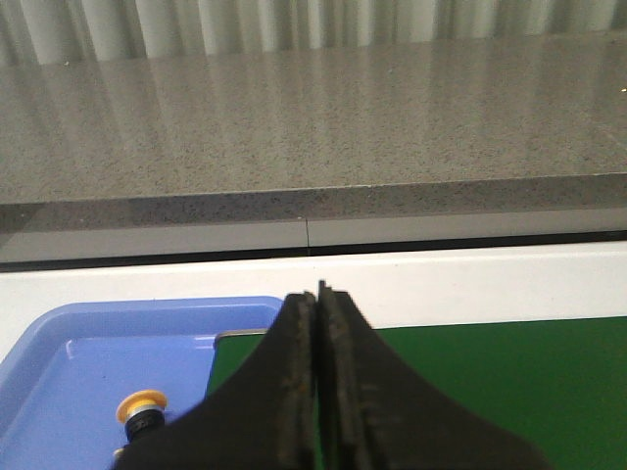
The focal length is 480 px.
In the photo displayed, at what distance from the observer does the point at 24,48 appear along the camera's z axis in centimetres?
104.4

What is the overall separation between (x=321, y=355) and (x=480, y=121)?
60.1cm

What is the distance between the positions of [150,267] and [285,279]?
0.556ft

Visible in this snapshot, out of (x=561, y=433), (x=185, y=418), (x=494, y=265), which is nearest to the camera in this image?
(x=185, y=418)

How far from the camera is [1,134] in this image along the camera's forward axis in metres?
0.731

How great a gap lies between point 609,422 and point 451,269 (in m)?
0.242

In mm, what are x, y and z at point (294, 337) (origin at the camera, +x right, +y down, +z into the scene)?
(-4, 24, 95)

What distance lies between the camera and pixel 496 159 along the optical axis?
1.826ft

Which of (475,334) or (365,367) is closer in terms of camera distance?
(365,367)

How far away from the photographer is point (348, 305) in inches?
4.25

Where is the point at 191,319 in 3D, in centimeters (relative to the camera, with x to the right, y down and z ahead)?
(-12.2, 10.6, 47.9)

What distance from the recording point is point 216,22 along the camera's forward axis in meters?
0.993

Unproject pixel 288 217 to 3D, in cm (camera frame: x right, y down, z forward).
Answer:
(-3.0, 0.5, 55.6)

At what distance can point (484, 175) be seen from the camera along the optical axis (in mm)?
529

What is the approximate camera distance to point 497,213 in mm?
557

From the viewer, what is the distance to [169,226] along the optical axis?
565 mm

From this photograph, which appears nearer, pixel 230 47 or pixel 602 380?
pixel 602 380

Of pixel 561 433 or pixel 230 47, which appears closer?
pixel 561 433

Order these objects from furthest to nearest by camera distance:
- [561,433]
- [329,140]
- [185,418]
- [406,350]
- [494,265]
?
[329,140]
[494,265]
[406,350]
[561,433]
[185,418]

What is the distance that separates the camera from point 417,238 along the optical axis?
1.897 feet

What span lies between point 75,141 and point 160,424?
467 mm

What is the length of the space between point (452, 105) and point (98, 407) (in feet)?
1.907

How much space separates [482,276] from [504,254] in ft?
0.160
